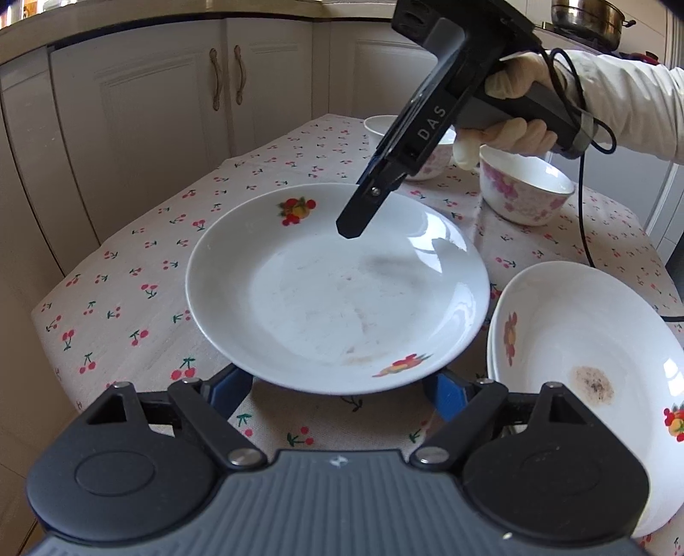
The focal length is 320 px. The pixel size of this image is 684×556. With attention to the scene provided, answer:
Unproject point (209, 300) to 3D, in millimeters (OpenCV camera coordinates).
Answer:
(-71, 7, 165)

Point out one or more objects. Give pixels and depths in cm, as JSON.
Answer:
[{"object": "cherry-print tablecloth", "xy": [140, 265], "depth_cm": 22.2}]

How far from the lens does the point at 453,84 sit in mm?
138

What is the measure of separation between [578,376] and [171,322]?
0.265 metres

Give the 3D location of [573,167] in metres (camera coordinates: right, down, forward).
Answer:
(0.643, -0.328, 0.656)

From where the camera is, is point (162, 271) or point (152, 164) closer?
point (162, 271)

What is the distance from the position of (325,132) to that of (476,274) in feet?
1.271

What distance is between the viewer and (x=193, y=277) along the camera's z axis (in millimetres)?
164

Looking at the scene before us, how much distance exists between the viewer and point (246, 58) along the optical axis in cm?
57.2

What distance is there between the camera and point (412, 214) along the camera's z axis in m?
0.224

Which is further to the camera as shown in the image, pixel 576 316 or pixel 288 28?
pixel 288 28

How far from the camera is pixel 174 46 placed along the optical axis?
40.2cm

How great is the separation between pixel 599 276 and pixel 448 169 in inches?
9.84

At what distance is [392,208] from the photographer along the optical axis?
0.236 m

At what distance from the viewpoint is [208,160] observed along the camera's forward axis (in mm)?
626

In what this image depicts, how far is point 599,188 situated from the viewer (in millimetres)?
642

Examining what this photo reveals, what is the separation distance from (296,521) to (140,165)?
610mm

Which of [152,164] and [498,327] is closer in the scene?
[498,327]
